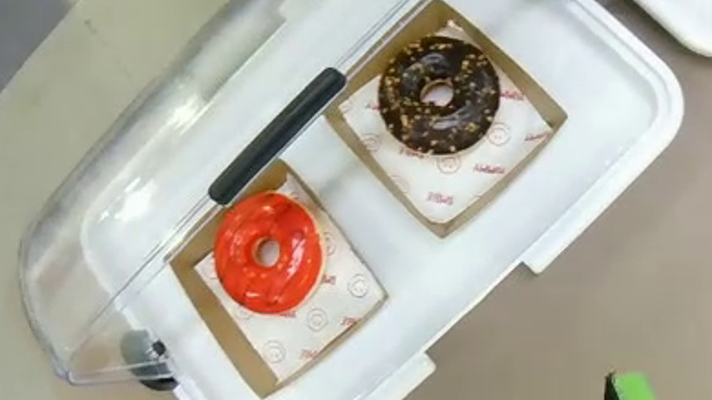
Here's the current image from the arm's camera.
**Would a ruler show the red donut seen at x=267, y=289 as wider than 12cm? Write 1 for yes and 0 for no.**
0

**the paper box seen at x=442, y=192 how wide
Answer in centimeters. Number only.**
15.0

